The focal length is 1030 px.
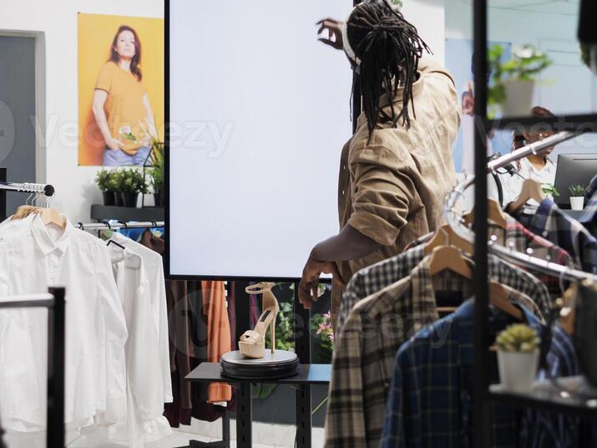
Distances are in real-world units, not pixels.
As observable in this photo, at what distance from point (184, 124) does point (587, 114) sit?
2022 millimetres

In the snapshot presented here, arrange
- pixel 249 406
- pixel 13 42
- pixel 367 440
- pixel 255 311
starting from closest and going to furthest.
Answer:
pixel 367 440 < pixel 249 406 < pixel 255 311 < pixel 13 42

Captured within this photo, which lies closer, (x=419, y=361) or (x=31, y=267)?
(x=419, y=361)

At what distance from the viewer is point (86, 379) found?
382 cm

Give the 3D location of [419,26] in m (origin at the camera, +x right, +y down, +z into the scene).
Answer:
(1.01, -1.65, 8.56)

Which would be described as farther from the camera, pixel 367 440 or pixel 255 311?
pixel 255 311

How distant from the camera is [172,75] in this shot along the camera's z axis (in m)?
3.43

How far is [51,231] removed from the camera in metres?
3.86

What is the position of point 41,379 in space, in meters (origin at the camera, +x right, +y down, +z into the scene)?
(-0.91, 0.55, 3.67)

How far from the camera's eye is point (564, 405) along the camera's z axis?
1578mm

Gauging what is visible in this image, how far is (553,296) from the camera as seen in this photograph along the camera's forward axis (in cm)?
227

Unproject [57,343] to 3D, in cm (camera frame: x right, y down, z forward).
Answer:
(-39, 19, 168)

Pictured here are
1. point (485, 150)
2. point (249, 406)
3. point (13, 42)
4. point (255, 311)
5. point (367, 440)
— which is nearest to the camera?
point (485, 150)

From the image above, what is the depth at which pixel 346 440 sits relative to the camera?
2.02 metres

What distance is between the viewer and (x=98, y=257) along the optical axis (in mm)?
3921

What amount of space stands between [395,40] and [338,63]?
632 mm

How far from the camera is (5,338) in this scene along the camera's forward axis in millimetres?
3586

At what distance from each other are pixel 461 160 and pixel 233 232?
6.92 metres

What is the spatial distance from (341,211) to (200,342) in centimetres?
223

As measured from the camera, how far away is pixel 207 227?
3.43 m

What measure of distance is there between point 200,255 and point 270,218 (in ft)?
0.87

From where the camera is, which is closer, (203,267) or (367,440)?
(367,440)

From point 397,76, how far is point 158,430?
6.74ft
